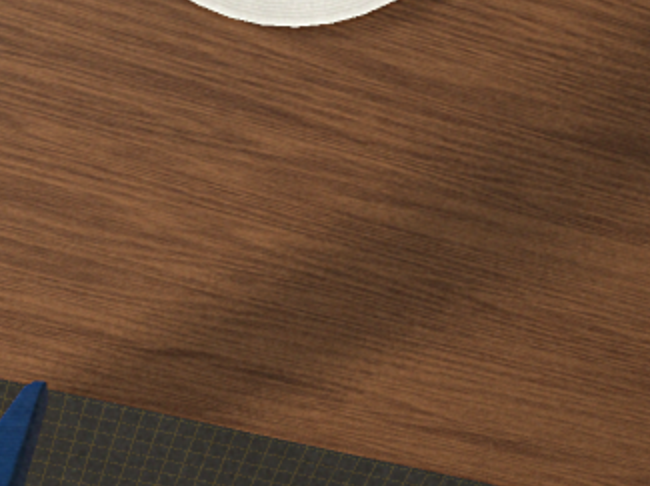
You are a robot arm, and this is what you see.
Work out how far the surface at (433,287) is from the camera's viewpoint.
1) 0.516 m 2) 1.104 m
1)
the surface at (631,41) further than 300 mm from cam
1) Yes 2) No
1)
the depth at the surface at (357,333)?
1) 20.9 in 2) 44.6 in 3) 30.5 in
1)
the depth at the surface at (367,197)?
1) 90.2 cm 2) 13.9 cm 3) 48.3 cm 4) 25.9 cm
3)
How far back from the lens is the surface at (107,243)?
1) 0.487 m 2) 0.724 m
1)
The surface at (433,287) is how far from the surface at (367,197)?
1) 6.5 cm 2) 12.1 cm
1)
